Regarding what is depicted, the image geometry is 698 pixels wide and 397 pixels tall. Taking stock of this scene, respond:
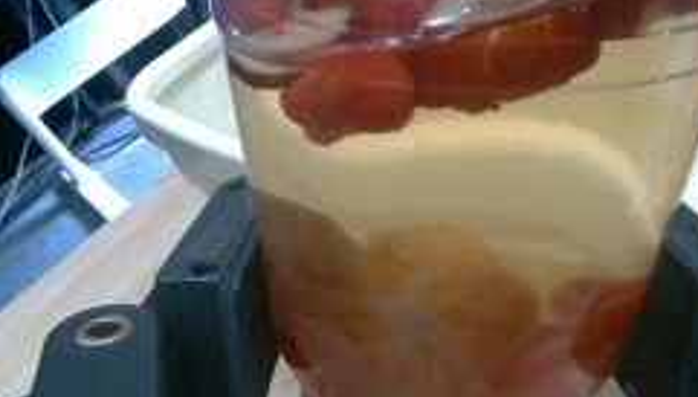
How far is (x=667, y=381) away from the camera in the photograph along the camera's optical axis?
0.259ft

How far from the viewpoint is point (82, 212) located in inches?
71.54

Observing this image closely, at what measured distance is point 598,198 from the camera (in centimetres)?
6.7

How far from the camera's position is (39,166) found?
6.613ft

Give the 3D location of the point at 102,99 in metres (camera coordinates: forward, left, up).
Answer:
(2.164, 0.829, 0.334)

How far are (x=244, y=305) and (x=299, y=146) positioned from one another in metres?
0.023

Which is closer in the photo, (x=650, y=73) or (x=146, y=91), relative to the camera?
(x=650, y=73)

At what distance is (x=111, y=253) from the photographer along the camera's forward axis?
0.472m

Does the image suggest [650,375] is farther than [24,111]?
No

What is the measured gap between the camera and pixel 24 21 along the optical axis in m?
1.771

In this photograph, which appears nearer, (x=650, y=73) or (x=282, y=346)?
(x=650, y=73)

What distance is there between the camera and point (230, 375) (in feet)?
0.256

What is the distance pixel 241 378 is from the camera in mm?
79

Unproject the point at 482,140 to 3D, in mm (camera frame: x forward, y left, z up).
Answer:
(62, -13, 6)

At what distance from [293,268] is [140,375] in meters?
0.023

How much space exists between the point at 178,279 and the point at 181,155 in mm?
179

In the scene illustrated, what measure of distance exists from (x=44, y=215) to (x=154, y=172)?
372 mm

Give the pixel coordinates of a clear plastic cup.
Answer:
(476, 140)
